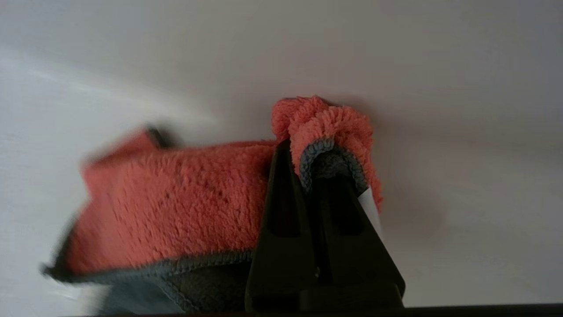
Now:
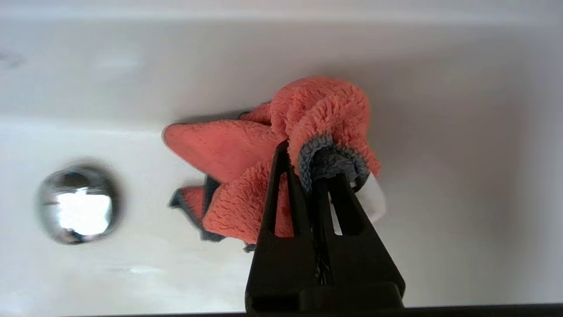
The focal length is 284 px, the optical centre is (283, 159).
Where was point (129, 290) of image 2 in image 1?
out of view
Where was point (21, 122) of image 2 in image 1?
[142, 98]
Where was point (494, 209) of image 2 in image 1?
out of view
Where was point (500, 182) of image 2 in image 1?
out of view
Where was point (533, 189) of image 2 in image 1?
out of view
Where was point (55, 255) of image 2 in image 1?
out of view
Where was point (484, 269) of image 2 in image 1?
out of view
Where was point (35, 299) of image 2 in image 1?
out of view
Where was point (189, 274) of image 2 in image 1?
out of view
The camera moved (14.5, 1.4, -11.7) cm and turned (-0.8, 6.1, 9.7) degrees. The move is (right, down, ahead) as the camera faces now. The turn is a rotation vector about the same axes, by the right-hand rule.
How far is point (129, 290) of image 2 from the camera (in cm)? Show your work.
Match in image 1: out of view, so can't triangulate
Estimated depth ≈ 25.7 cm
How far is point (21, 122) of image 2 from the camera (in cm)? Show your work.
Match in image 1: (142, 98)
Lens distortion: small
With the camera's turn undone = (142, 98) rotated by (0.8, -6.1, -9.7) degrees = (92, 119)
Disparity in x = 92 - 21 = 71 px
Pixels from centre = 92 - 283 = -191 px
Depth = (focal length × move right - pixels from centre × move ahead) / disparity = (284 × 14.5 - (-191) × (-11.7)) / 71 = (4118 - 2234.7) / 71 = 1883.3 / 71 = 26.5 cm
